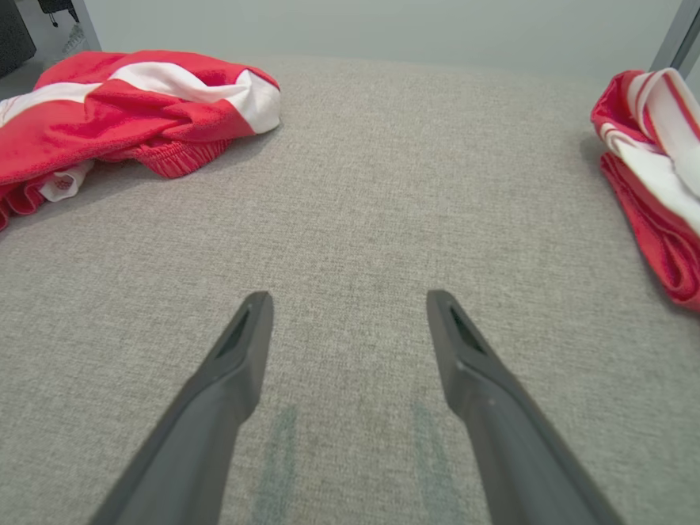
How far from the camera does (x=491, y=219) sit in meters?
0.194

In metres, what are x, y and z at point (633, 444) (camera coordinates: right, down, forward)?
(0.097, 0.062, 0.125)

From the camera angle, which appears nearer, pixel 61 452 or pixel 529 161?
pixel 61 452

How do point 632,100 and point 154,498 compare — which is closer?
point 154,498

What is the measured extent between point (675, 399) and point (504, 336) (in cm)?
6.3

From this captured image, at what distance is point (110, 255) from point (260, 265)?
77 millimetres

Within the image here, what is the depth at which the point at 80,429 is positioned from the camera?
0.455 feet

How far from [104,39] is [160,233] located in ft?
2.512

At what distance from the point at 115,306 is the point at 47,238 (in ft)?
0.241

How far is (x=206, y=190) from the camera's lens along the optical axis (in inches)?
8.74

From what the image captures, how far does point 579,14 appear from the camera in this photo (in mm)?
556

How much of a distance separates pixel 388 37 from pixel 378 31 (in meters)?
0.019

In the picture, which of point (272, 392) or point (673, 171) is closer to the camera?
point (272, 392)

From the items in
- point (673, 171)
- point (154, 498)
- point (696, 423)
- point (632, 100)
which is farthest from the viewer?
point (632, 100)

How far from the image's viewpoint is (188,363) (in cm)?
15.2

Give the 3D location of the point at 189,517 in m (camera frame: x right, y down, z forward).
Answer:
(-0.026, 0.041, 0.060)

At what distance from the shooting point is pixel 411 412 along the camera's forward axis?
0.136 meters

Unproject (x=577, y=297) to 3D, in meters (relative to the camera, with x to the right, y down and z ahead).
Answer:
(0.097, 0.015, 0.161)

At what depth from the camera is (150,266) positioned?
7.28 inches

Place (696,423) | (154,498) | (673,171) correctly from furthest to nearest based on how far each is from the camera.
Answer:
(673,171) → (696,423) → (154,498)

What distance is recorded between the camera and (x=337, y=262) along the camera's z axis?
180 millimetres

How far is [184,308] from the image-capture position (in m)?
0.168

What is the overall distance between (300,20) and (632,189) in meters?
0.615
